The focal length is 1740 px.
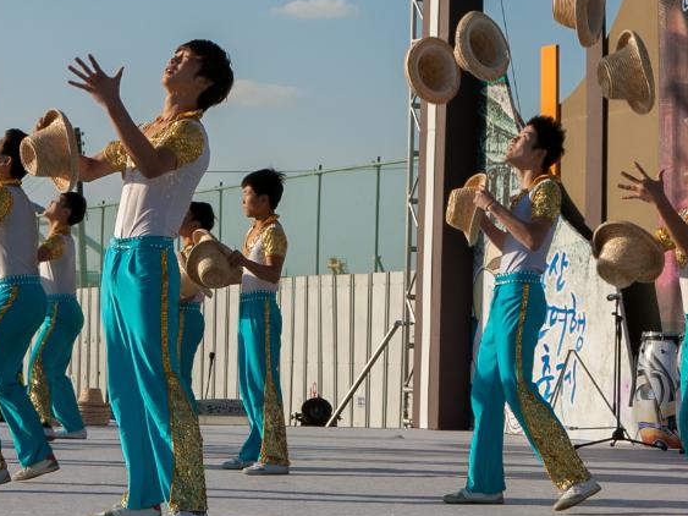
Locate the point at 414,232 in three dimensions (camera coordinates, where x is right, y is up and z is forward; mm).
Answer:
(842, 297, 20621)

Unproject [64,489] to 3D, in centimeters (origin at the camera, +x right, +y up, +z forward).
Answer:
(-150, -124, 953)

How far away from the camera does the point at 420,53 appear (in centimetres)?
1185

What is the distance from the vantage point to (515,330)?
8.67 metres

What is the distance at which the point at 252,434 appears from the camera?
38.4ft

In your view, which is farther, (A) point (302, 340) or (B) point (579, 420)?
(A) point (302, 340)

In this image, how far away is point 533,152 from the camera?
8.77 meters

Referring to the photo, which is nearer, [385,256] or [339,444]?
[339,444]

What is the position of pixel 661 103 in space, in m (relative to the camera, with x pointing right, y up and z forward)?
(3.16, 1.54, 17.12)

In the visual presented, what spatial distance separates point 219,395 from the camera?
26.5m

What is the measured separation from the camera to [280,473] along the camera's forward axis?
11.2 meters

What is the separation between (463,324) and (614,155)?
254cm

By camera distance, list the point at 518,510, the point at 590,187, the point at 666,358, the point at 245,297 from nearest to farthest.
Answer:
the point at 518,510, the point at 245,297, the point at 666,358, the point at 590,187

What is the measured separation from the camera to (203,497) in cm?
713

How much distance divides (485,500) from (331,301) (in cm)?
1420

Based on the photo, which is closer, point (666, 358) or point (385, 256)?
point (666, 358)

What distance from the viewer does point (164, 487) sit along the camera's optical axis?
23.8ft

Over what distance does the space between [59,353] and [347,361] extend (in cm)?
888

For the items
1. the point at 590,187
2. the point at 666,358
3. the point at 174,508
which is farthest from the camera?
the point at 590,187

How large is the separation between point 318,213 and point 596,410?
25.1ft

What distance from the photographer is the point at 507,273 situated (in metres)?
8.80

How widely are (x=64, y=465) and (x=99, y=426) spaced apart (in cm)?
757

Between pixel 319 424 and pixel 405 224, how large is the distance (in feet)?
10.8
